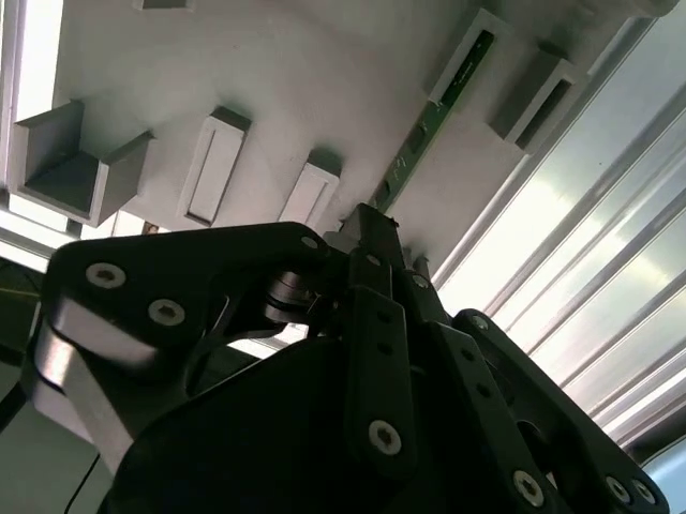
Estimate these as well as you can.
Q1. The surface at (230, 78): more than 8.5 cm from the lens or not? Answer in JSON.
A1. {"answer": true}

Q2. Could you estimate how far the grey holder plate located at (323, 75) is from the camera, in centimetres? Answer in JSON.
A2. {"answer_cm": 18.3}

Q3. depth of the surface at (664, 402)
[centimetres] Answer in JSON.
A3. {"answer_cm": 29.0}

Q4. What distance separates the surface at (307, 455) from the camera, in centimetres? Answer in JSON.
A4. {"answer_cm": 6.5}

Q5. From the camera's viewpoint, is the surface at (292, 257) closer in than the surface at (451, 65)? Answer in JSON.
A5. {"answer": true}

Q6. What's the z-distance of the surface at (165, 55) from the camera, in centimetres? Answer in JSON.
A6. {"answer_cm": 18.1}

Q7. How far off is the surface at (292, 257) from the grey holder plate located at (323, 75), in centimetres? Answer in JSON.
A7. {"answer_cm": 10.6}

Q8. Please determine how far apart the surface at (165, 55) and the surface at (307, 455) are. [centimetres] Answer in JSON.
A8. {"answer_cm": 17.9}

